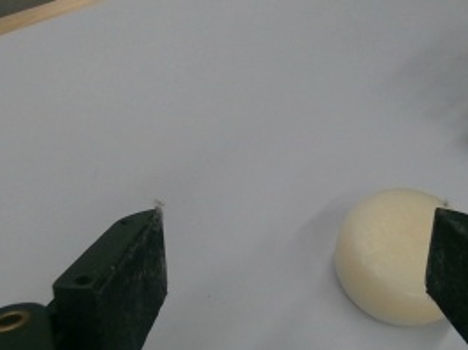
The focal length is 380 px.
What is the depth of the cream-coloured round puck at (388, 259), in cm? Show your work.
Real span ≈ 6.3 cm
Opposite edges: (388, 320), (390, 190)
Apparent span = √((390 − 388)² + (320 − 190)²) = 130 px
Distance from the camera = focal length × real span ÷ apparent span = 380 × 6.3 ÷ 130 = 18.4 cm
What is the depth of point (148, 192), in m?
0.232
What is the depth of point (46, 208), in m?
0.222
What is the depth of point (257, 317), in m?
0.188
